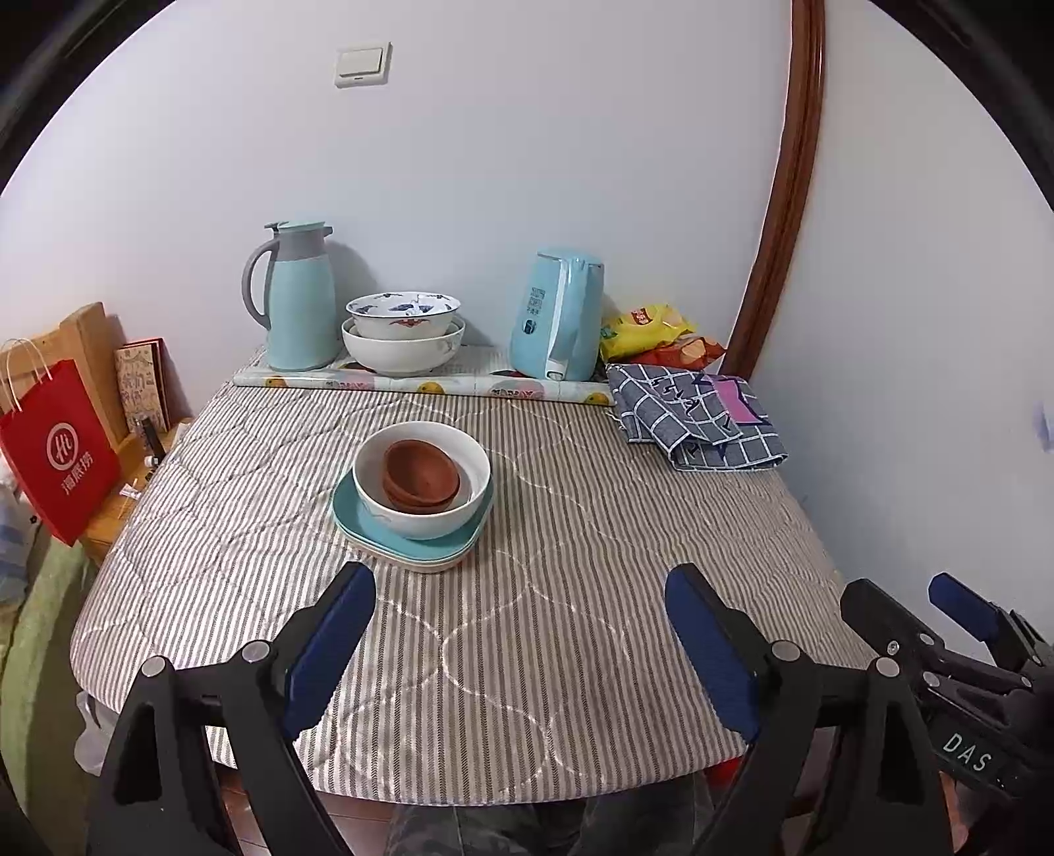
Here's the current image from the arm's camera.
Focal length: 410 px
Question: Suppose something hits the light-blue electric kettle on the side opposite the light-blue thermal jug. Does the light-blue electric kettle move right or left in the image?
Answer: Left

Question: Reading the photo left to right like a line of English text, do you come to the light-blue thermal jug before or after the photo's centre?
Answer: Before

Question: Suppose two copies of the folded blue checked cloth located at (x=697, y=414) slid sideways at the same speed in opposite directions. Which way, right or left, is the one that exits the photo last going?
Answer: Left

